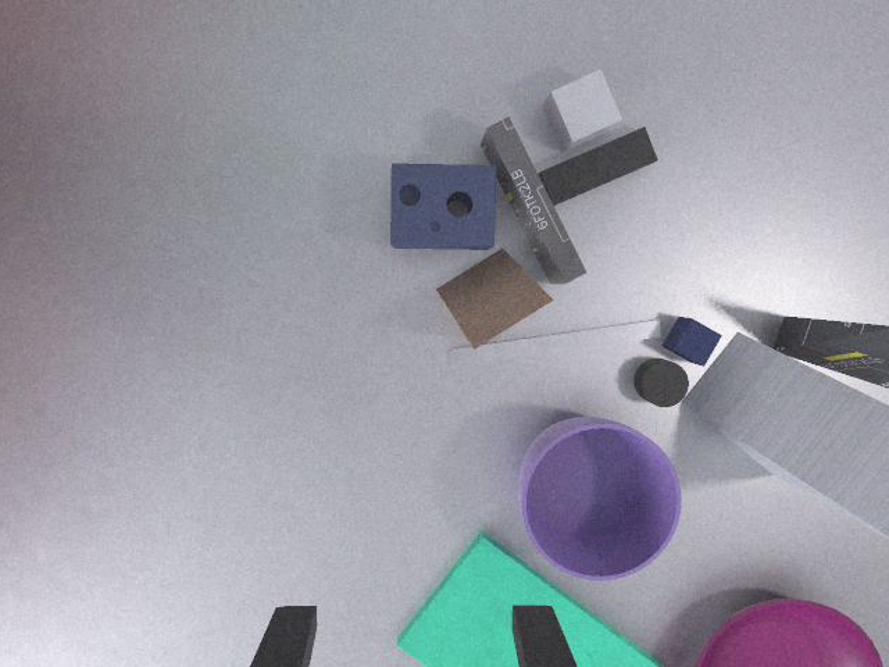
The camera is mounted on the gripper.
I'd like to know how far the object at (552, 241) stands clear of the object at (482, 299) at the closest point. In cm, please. 1.6
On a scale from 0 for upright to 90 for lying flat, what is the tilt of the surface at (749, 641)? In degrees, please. 90
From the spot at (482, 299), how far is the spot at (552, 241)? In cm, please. 6.1
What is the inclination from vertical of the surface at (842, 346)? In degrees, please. 13
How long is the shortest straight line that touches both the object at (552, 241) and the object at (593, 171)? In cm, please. 0.9
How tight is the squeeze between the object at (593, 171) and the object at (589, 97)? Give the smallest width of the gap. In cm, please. 0.8
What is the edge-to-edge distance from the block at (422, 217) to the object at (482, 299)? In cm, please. 0.4
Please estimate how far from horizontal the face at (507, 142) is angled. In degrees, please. 0
